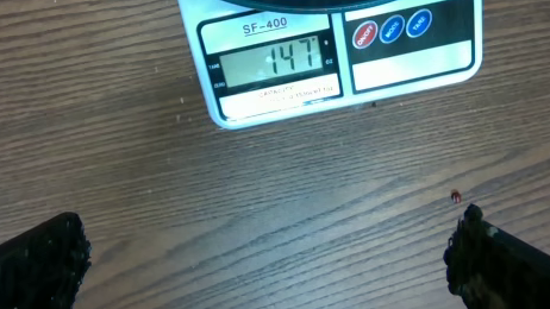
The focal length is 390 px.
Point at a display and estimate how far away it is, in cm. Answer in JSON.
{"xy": [289, 57], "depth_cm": 20.5}
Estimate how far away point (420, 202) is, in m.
0.25
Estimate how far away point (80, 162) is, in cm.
23.3
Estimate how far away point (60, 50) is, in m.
0.22
